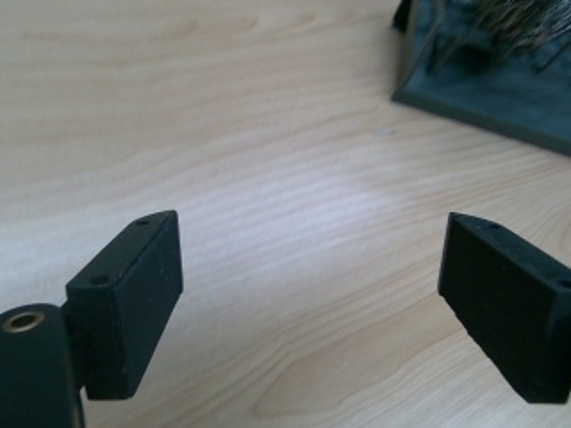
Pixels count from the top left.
Input: Let me know whether point (279, 238) is farther from the camera than 100 mm.
Output: Yes.
Input: depth check: point (181, 345) vs point (182, 232), which is farther
Output: Of point (181, 345) and point (182, 232), the camera is farther from point (182, 232).
Input: How far from the camera would you say point (252, 205) is (millimeters)? Roughly is fine.
Output: The estimated depth of point (252, 205) from the camera is 195 mm.
Input: Work out how far point (363, 284) is from the camera's viewpoint. Measure in millimeters. Roughly is fine.
Output: Point (363, 284) sits 189 mm from the camera.
Input: What depth would a depth sensor at the camera report for point (464, 362) (millimeters)? Roughly is fine.
Output: The picture puts point (464, 362) at a depth of 183 mm.
